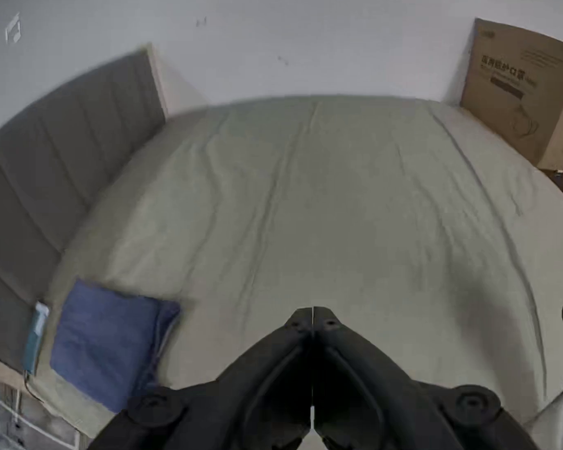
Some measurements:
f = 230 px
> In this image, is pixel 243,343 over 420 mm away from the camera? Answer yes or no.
No.
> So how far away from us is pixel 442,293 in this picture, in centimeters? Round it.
28 cm.
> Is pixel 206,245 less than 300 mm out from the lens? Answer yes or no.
No.
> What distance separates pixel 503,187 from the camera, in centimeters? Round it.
41 cm.
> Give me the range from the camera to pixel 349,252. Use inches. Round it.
14 in.
